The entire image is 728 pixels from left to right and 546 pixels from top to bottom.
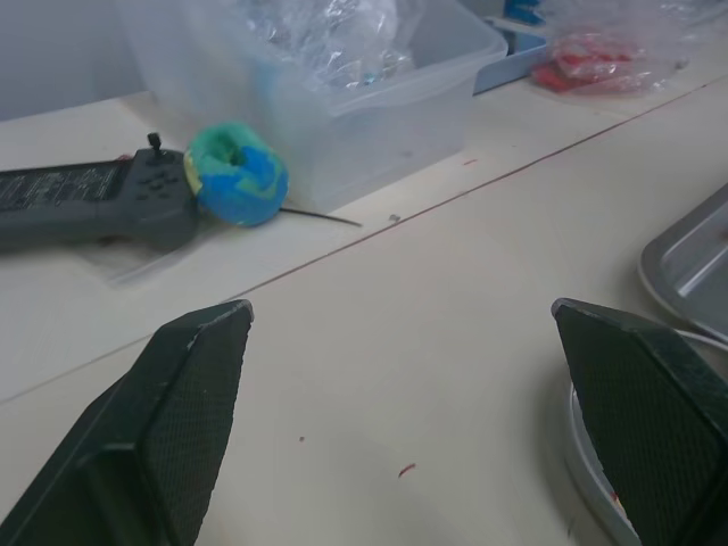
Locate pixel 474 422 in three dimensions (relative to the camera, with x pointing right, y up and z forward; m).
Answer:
(0.048, -0.066, 0.198)

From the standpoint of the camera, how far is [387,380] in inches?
8.50

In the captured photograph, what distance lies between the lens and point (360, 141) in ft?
1.007

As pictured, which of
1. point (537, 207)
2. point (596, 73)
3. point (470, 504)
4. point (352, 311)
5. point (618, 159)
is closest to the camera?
point (470, 504)

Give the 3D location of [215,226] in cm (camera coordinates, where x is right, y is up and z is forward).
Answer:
(-10.5, 3.3, 31.4)

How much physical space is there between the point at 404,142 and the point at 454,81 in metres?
0.057

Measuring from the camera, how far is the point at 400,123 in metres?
0.324

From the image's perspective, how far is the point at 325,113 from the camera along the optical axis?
0.264 meters

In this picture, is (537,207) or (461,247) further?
(537,207)

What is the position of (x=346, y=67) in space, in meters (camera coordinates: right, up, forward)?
(-0.013, 0.139, 0.301)

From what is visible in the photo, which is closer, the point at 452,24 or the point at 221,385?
the point at 221,385

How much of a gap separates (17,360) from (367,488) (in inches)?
7.64

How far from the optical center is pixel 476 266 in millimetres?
278

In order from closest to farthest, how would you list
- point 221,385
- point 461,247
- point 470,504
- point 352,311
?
point 221,385
point 470,504
point 352,311
point 461,247

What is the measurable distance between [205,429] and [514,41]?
582mm

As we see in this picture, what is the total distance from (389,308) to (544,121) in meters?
0.303

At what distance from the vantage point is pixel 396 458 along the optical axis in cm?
18.6

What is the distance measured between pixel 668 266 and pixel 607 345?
215 mm

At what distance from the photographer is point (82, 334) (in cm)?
24.3

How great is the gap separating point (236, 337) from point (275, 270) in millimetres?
193

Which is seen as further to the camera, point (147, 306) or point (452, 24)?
point (452, 24)

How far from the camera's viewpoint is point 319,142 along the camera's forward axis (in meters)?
0.284

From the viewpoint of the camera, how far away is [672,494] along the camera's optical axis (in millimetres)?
63
